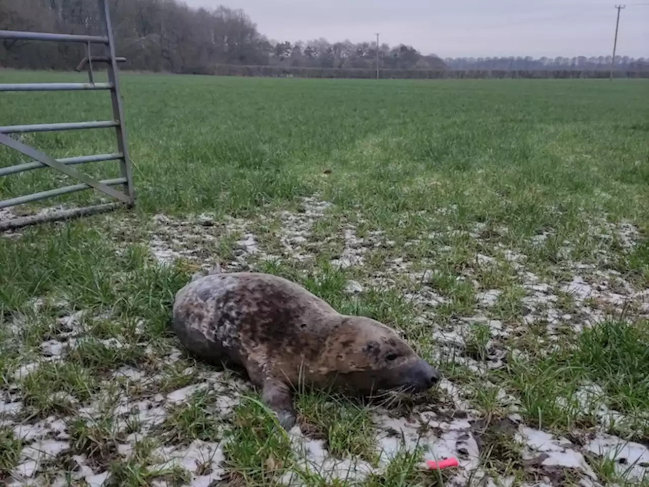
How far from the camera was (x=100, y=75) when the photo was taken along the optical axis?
452 centimetres

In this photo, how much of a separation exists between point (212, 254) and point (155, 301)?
94cm

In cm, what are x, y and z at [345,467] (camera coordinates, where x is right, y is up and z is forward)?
(7, -71, 178)

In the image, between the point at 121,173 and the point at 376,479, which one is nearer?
the point at 376,479

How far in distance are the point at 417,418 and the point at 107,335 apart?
1448mm

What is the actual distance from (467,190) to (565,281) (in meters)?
2.26

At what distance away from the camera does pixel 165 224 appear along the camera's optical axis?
14.3 feet

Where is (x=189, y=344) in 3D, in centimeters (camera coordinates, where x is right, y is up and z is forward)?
(-57, -43, 238)

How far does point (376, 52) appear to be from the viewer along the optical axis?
78.9 m

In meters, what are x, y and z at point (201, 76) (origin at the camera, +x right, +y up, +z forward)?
(-9.50, 12.82, 42.94)

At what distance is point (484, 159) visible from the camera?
23.3 ft

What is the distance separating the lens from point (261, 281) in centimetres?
240

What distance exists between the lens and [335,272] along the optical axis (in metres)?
3.30

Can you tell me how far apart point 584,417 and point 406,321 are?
93 centimetres

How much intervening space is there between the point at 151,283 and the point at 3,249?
3.55ft

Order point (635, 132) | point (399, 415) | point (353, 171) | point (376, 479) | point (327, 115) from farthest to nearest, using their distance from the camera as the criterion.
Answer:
point (327, 115) > point (635, 132) > point (353, 171) > point (399, 415) > point (376, 479)

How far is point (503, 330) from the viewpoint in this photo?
2.73m

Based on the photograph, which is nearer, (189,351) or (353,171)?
(189,351)

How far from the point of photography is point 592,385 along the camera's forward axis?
2.24 meters

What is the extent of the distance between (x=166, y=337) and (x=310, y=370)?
83 centimetres

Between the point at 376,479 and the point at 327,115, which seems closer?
the point at 376,479

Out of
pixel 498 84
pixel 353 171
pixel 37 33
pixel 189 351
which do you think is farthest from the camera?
pixel 498 84

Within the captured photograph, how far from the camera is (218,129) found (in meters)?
9.52
